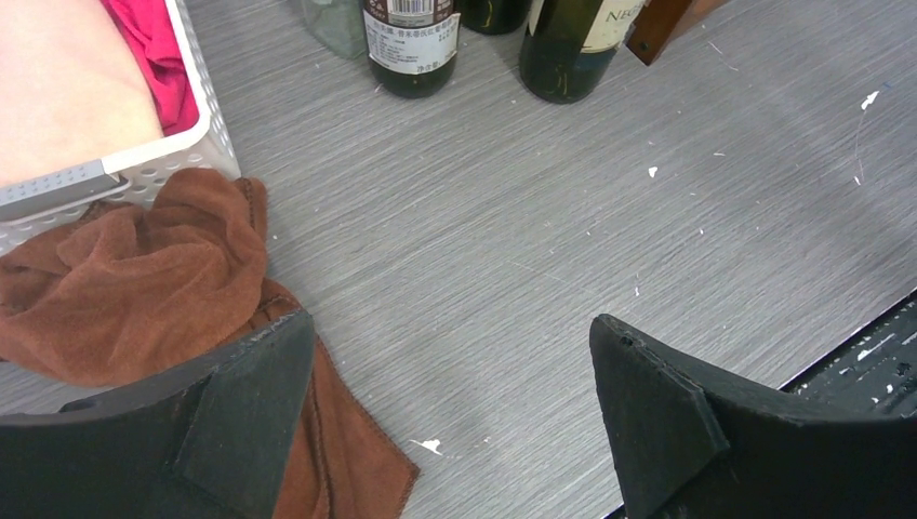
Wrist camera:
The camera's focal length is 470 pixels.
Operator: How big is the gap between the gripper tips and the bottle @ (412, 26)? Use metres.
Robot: Roughly 0.239 meters.
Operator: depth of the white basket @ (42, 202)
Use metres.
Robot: Roughly 0.274 meters.
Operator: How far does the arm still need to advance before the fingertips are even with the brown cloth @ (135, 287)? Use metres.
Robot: Roughly 0.077 meters.
